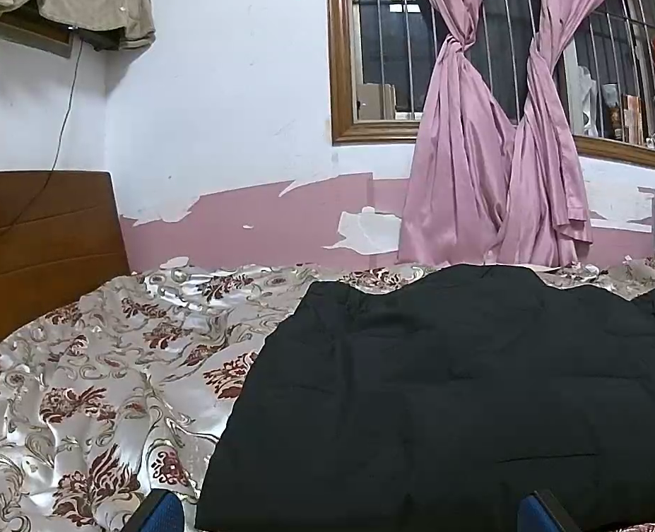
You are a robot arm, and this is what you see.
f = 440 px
Operator: What is the Euclidean distance between the spot at pixel [203, 225] and the spot at pixel [376, 157] (feet)?
Robot: 2 feet
Operator: the depth at the spot at pixel [203, 225] (feet)?
Robot: 5 feet
Operator: Give me the depth of the spot at pixel [376, 157]. [feet]
Robot: 5 feet
Operator: Estimate depth: the spot at pixel [617, 171]. [feet]
Robot: 5 feet
Operator: Work out how far the spot at pixel [135, 282] is from the camera's viewpoint. [feet]
Robot: 5 feet
Operator: As seen in the photo, which lies farther from the camera: the spot at pixel [559, 519] or the spot at pixel [492, 34]?
Robot: the spot at pixel [492, 34]
